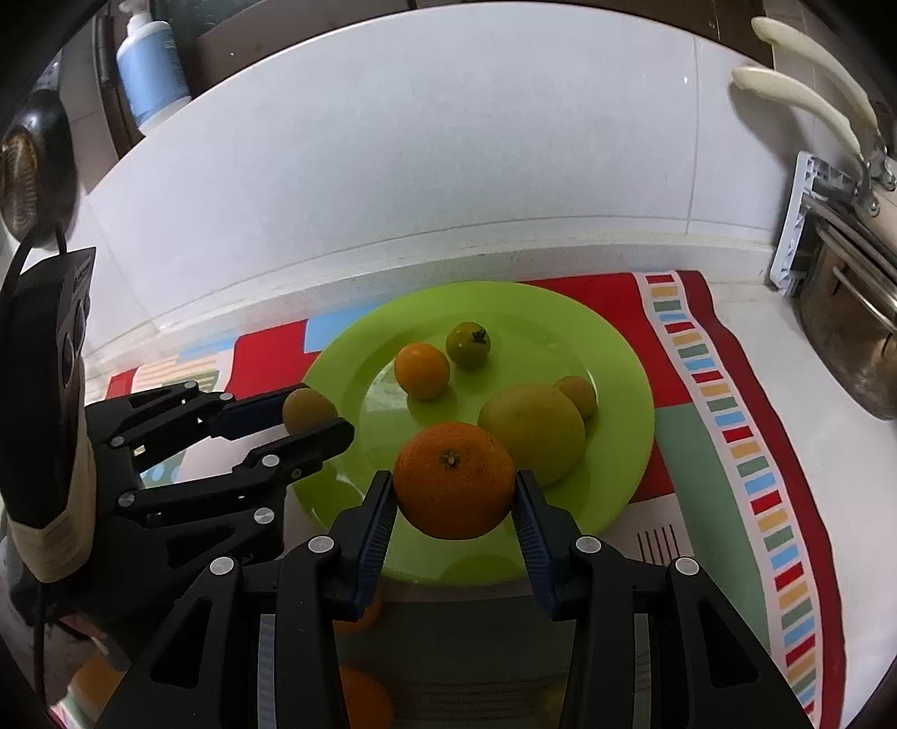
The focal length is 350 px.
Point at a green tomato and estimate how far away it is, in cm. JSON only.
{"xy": [468, 344], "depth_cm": 21.2}
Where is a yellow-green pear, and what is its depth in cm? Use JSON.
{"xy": [533, 432], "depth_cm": 14.0}
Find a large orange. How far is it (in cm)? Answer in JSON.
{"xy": [453, 488], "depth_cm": 9.8}
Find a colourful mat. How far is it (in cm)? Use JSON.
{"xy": [746, 449], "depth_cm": 15.3}
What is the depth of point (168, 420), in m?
0.115
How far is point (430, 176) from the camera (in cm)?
22.3
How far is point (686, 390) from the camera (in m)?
0.191
